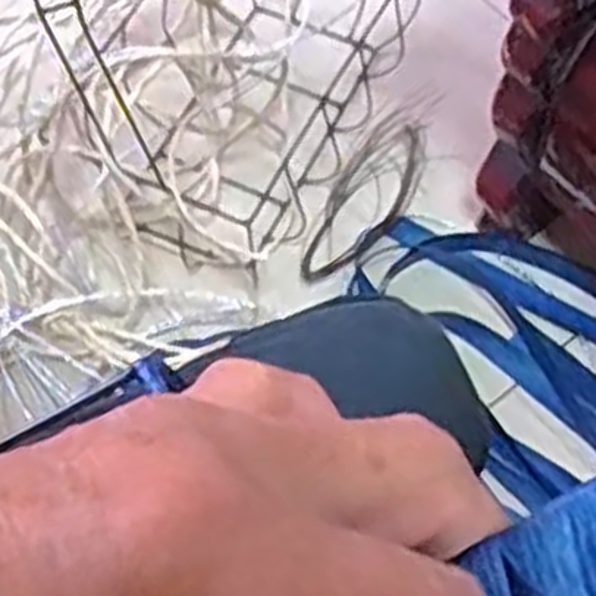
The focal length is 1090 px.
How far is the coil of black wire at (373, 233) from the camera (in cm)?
101.1
